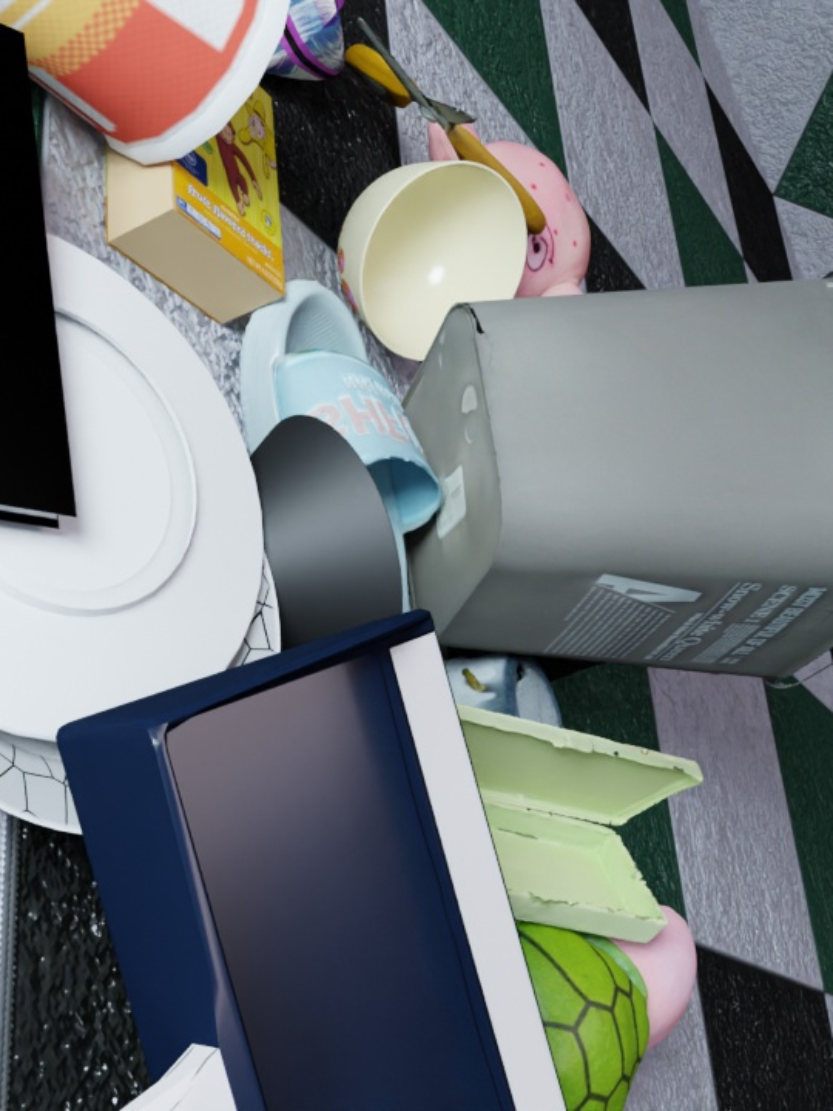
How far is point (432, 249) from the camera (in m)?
0.818
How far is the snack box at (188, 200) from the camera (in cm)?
70.2
